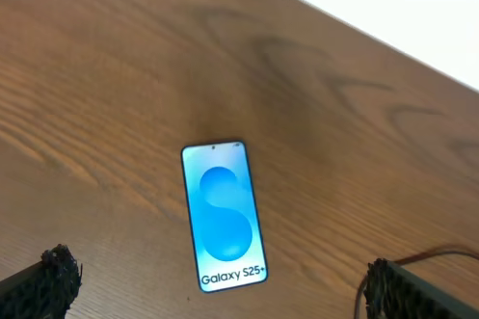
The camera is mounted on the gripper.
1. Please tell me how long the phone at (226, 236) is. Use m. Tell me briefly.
From one end to the other, the phone at (226, 236) is roughly 0.154m.
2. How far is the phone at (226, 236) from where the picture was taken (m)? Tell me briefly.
Relative to the camera, the phone at (226, 236) sits at a depth of 0.334m.
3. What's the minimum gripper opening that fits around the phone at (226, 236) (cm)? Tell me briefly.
The span of the phone at (226, 236) from edge to edge is 7.3cm.
